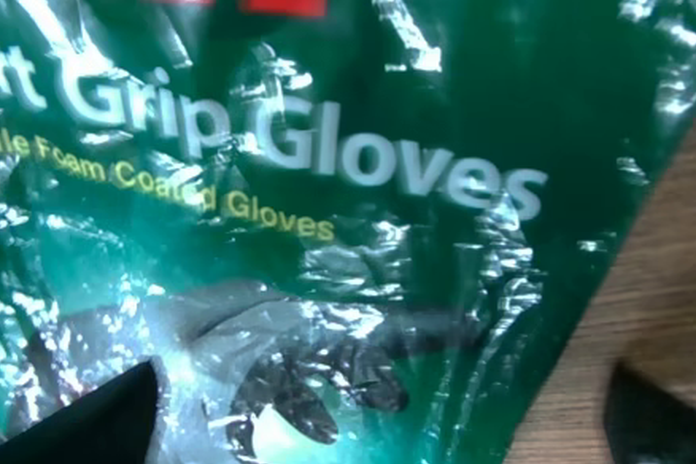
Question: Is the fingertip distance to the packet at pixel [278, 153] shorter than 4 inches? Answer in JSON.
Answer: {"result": true}

